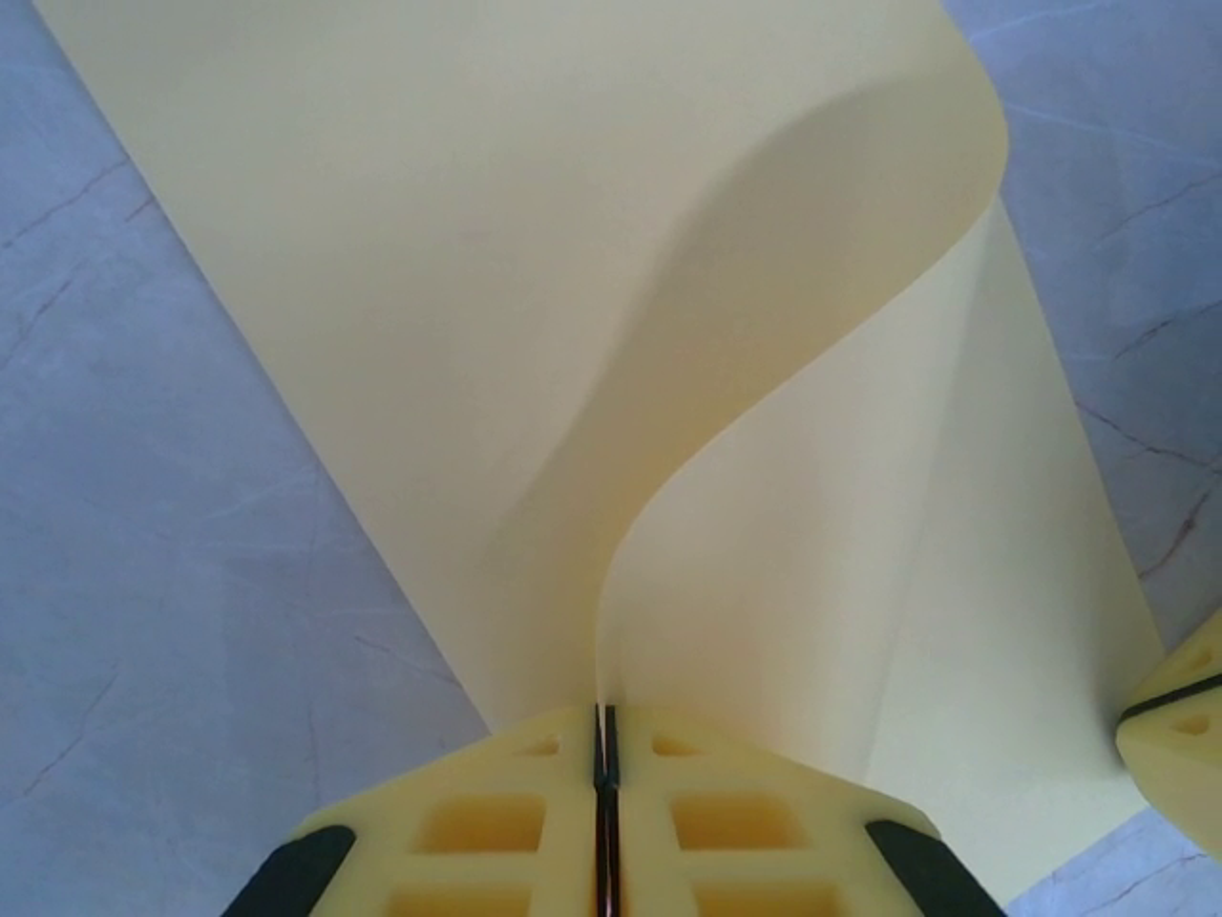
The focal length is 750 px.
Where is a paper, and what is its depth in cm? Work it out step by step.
Position in the image: (604, 287)
Edge pixels: (374, 543), (1004, 149)
Apparent span = √((1004 - 374)² + (543 - 149)²) = 743 px
Physical span ≈ 9.9 cm
Depth = focal length · physical span / apparent span = 750 · 9.9 / 743 = 10.0 cm
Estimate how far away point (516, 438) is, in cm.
9.3
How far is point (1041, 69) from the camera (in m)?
0.102
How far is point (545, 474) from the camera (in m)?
0.095
